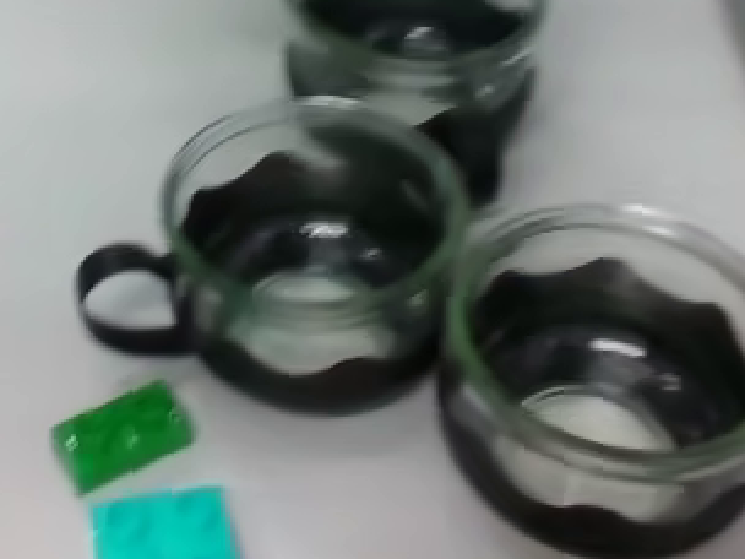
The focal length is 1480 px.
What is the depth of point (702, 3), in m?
0.497
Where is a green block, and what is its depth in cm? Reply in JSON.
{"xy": [140, 427], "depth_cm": 36.3}
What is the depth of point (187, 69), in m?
0.486
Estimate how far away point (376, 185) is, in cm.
39.7
